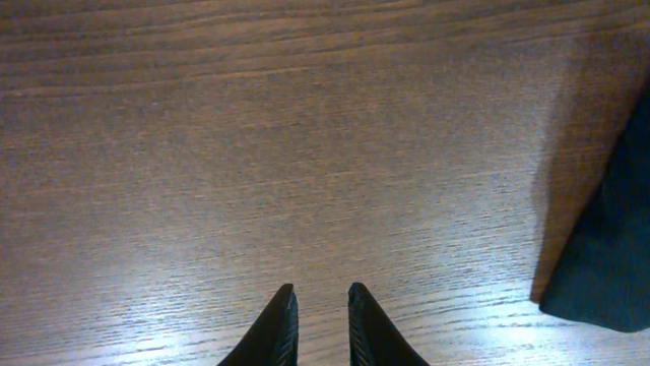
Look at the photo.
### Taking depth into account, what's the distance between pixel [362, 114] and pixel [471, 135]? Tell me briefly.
About 0.056 m apart.

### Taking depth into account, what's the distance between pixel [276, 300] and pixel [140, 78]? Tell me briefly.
About 0.133 m apart.

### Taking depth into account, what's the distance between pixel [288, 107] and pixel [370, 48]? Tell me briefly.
About 0.047 m apart.

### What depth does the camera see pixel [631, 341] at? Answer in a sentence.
I'd estimate 0.197 m.

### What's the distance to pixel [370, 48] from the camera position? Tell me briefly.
Around 0.153 m.

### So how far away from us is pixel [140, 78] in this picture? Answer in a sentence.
The depth is 0.156 m.

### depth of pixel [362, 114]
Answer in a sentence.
Its depth is about 0.161 m.

